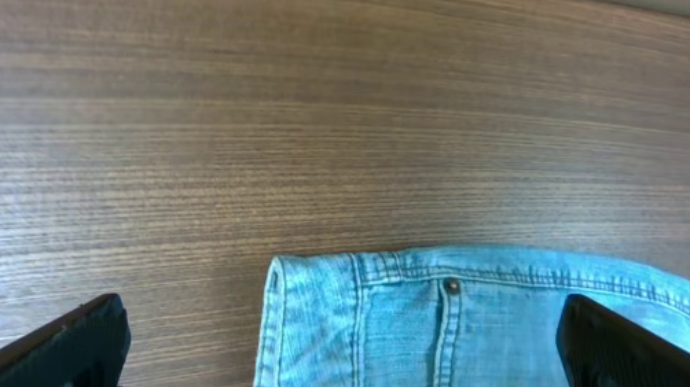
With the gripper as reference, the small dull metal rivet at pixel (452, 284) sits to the right.
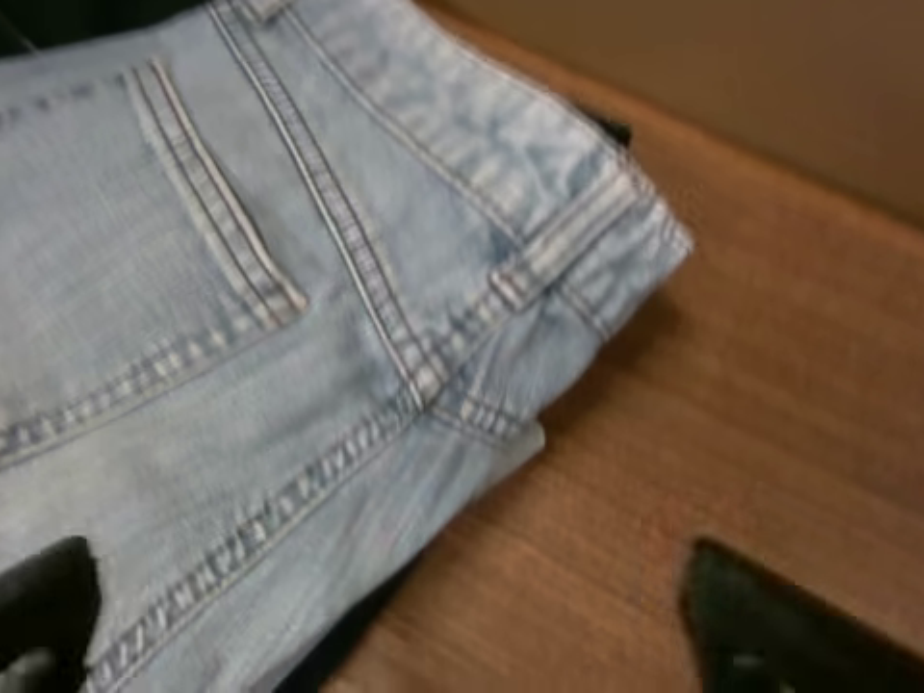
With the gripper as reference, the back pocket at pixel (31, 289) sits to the left.
